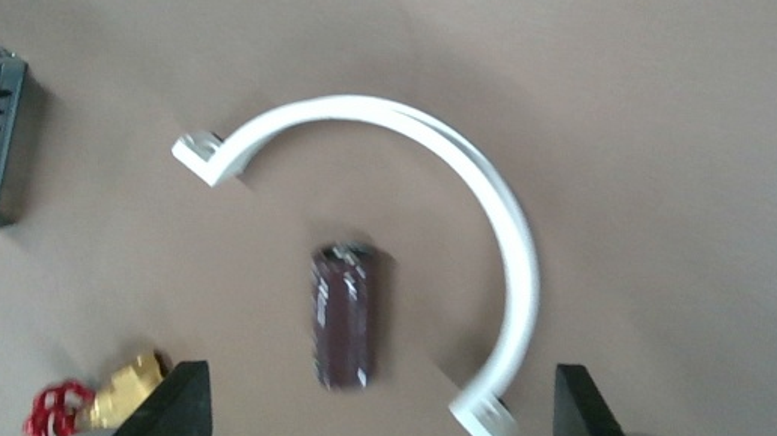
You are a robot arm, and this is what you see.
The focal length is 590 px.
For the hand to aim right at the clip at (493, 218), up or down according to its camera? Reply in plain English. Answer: Per the wrist feed, pointing the jaws at the clip at (493, 218) needs a move up.
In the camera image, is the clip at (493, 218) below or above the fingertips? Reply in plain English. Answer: In the camera image, the clip at (493, 218) is above the fingertips.
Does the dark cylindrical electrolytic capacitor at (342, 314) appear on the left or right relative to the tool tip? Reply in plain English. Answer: The side of the gripper that the dark cylindrical electrolytic capacitor at (342, 314) is on is the left.
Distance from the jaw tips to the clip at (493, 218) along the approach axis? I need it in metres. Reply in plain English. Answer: Along where the gripper points, the separation between its tips and the clip at (493, 218) is 0.07 m.
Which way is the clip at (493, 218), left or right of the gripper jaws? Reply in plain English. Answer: In the photo, the clip at (493, 218) is found to the right of the gripper.
